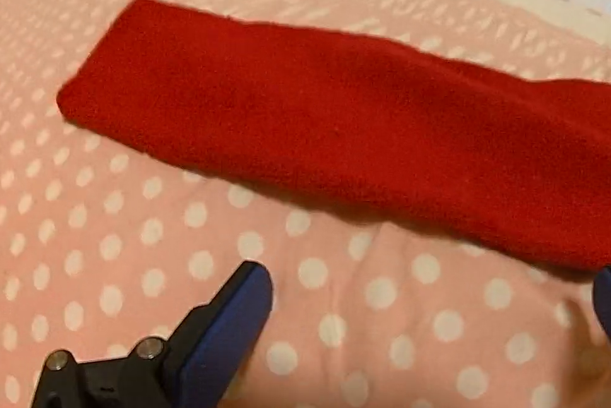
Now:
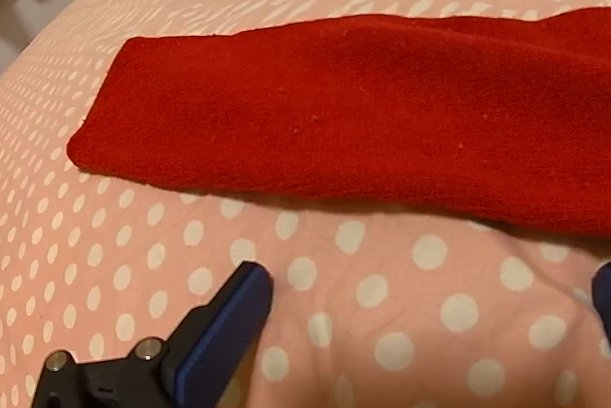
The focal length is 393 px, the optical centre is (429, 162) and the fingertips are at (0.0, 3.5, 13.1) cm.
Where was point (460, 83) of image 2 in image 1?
[468, 124]
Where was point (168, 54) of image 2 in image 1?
[176, 23]
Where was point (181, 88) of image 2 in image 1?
[189, 63]
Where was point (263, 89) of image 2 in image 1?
[278, 85]
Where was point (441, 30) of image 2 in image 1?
[453, 74]
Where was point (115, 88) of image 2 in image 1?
[116, 45]
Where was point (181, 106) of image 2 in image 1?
[188, 82]
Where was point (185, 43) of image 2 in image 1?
[195, 17]
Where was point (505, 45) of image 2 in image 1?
[508, 99]
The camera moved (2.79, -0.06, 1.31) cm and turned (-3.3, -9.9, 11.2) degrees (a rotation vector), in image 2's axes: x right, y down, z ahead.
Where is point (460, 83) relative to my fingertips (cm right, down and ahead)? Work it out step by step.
In image 1: (468, 124)
Lens distortion: small
Without the rotation = (468, 124) rotated by (3.3, 9.9, -11.2) degrees = (528, 86)
Parallax in x = 528 − 460 = 68 px
Pixels from centre = 528 − 429 = 99 px
Depth = (focal length × move right − pixels from centre × move ahead) / parallax = (393 × 2.79 − 99 × 1.31) / 68 = (1096.47 − 129.69) / 68 = 966.78 / 68 = 14.2 cm
Right of the camera = (x − centre x) × depth / focal length = (460 − 429) × 14.2 / 393 = 1.1 cm
Down from the camera = (y − centre y) × depth / focal length = (83 − 162) × 14.2 / 393 = -2.9 cm
From the fingertips = (right, down, depth) − fingertips = (1.1, -2.9, 14.2) − (0.0, 3.5, 13.1) = (1.1, -6.4, 1.1) cm
Would the fingertips close on that exact spot? no
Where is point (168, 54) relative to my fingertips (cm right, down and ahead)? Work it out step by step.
In image 1: (176, 23)
Lens distortion: noticeable, but triangulation still works here
Without the rotation = (176, 23) rotated by (3.3, 9.9, -11.2) degrees = (238, 54)
Parallax in x = 238 − 168 = 70 px
Pixels from centre = 238 − 429 = -191 px
Depth = (focal length × move right − pixels from centre × move ahead) / parallax = (393 × 2.79 − (-191) × 1.31) / 70 = (1096.47 − (-250.21)) / 70 = 1346.68 / 70 = 19.2 cm
Right of the camera ≈ -15.8 cm
Down from the camera ≈ -6.6 cm
From the fingertips = (right, down, depth) − fingertips = (-15.8, -6.6, 19.2) − (0.0, 3.5, 13.1) = (-15.8, -10.1, 6.1) cm
Would the fingertips close on that exact spot? no
